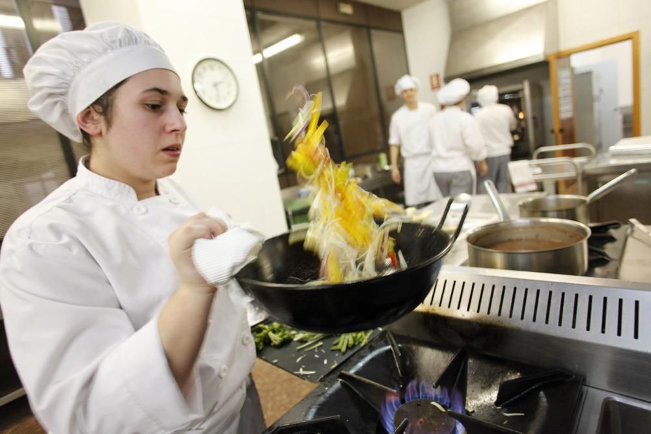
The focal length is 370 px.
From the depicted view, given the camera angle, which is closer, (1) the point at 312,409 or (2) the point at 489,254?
(1) the point at 312,409

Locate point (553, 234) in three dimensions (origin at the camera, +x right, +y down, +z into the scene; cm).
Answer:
(68, 5, 110)

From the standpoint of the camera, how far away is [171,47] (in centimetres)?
260

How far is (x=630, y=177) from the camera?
2.04 meters

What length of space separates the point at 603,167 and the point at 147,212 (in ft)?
8.39

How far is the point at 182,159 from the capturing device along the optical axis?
8.64 ft

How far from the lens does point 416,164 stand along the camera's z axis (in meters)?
4.49

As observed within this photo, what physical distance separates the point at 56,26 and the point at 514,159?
5710 mm

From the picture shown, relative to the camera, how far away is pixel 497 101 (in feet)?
17.6

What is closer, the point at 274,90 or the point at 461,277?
the point at 461,277

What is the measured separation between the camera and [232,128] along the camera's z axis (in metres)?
2.99

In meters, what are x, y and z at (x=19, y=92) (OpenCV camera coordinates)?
(-2.06, -0.84, 2.48)

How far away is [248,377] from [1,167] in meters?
2.47

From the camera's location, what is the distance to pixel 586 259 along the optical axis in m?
0.95

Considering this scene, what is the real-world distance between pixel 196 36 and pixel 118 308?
8.39 ft

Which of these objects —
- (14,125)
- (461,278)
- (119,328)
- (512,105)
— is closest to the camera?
(119,328)

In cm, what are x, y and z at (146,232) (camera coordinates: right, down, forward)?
(-43, 4, 88)

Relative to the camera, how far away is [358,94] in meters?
5.39

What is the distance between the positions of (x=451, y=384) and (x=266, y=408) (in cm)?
47

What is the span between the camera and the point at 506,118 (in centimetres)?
447

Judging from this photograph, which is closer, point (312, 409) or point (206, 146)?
point (312, 409)

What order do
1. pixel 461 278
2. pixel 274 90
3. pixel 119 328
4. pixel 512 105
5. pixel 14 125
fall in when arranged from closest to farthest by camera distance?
1. pixel 119 328
2. pixel 461 278
3. pixel 14 125
4. pixel 274 90
5. pixel 512 105

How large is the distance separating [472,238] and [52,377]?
1035mm
